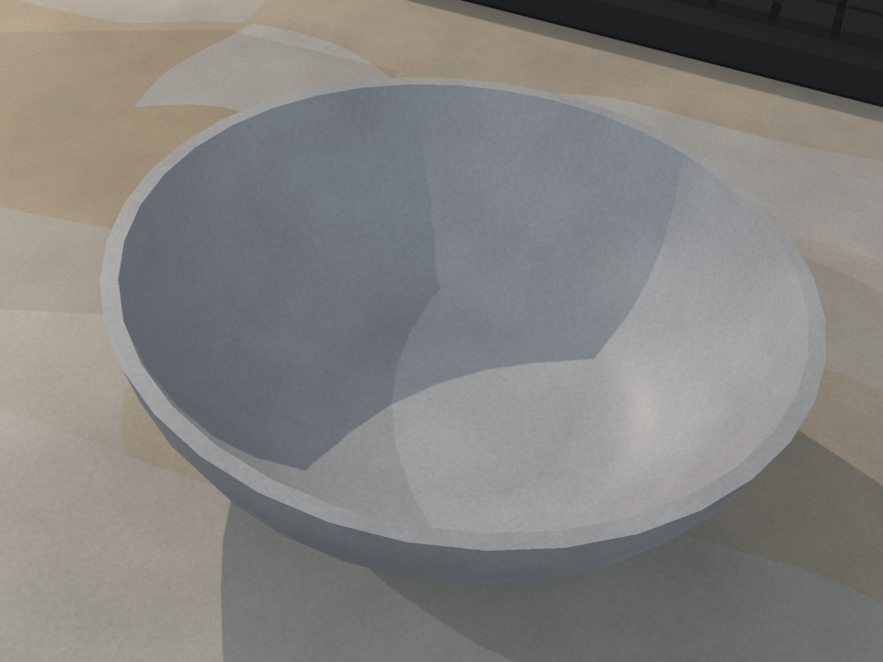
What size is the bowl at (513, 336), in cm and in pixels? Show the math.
True span ≈ 12.1 cm
Endpoints: (101, 291), (822, 371)
Apparent span = √((822 − 101)² + (371 − 291)²) = 725 px
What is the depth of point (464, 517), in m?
0.21
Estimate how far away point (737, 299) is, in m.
0.22
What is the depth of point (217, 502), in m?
0.21
